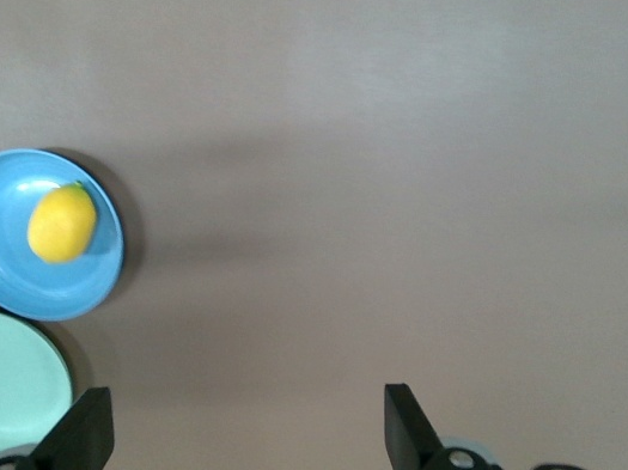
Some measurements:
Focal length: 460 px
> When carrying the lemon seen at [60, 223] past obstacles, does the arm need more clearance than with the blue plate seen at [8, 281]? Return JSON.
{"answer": "no"}
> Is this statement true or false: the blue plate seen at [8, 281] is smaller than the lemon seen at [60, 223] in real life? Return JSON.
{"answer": "false"}
